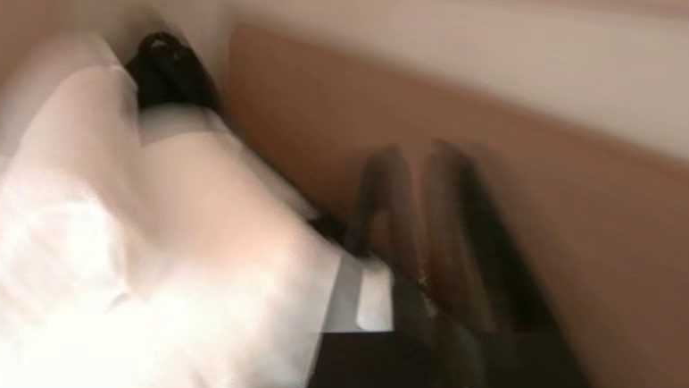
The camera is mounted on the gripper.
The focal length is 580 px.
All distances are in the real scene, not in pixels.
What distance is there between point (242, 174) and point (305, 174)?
9.2 in

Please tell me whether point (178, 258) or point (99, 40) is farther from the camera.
Point (99, 40)

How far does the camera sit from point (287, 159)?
48.3 in

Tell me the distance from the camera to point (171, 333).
25.5 in

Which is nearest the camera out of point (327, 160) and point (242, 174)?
Point (242, 174)

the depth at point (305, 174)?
45.3 in

